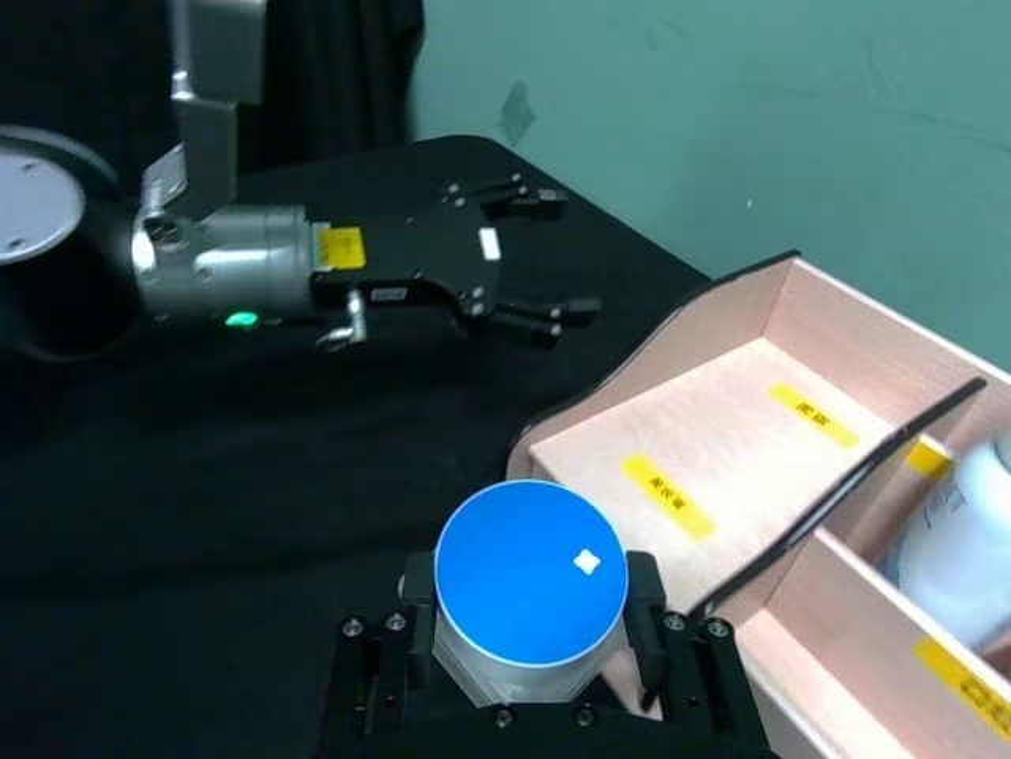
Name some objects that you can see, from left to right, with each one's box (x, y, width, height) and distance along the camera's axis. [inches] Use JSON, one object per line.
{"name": "wooden box", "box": [509, 255, 502, 504], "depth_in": 12.1}
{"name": "white plastic bottle", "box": [883, 432, 128, 218], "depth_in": 8.2}

